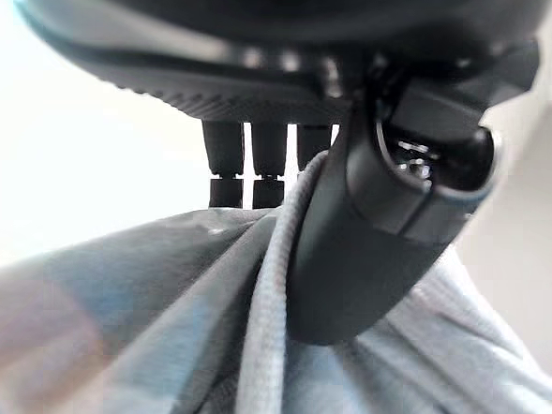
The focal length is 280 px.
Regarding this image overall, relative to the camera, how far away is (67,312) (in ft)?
0.28

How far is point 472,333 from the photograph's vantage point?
0.237 feet

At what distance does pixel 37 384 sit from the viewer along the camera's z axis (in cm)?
7.4

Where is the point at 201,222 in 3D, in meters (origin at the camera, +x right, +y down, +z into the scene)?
(-0.025, 0.005, 0.100)

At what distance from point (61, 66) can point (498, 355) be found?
0.32m

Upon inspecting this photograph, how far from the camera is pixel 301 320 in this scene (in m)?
0.07

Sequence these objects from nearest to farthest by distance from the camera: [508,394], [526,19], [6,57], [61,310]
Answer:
[526,19], [508,394], [61,310], [6,57]

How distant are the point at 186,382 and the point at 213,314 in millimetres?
15

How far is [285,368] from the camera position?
0.07 m

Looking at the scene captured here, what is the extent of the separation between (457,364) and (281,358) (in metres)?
0.05

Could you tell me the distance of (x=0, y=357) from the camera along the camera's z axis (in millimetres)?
78

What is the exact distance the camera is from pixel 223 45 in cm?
5.0

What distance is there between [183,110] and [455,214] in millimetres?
71

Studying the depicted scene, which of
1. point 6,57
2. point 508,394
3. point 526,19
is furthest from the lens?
point 6,57

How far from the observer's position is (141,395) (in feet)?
0.21

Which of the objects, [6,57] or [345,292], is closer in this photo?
[345,292]

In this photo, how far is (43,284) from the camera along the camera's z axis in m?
0.09

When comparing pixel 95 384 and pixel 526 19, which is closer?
pixel 526 19

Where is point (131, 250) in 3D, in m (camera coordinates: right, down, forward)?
(-0.046, 0.014, 0.094)

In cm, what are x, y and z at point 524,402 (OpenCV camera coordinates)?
(5.9, 4.6, 6.1)

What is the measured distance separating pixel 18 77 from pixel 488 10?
0.955ft

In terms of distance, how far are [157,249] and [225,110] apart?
1.91 inches
